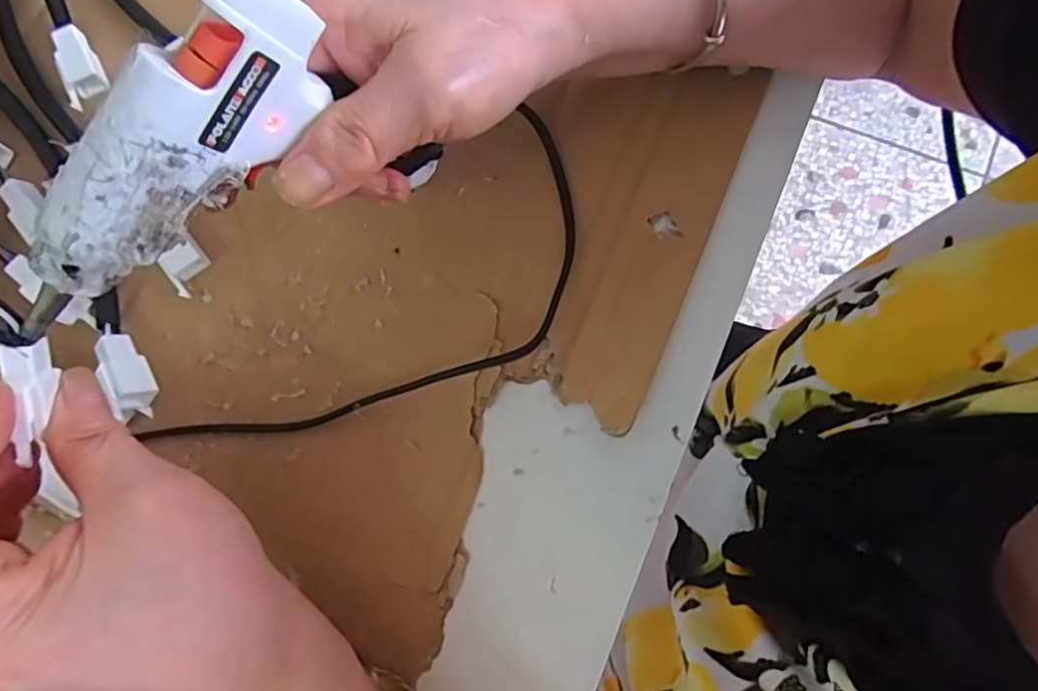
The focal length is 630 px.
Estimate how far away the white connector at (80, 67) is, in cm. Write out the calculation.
Edges: (62, 26), (91, 105)
True size ≈ 3.9 cm
Size in the image = √((91 − 62)² + (105 − 26)²) = 84 px
Depth = focal length × true size ÷ size in the image = 630 × 3.9 ÷ 84 = 29.2 cm
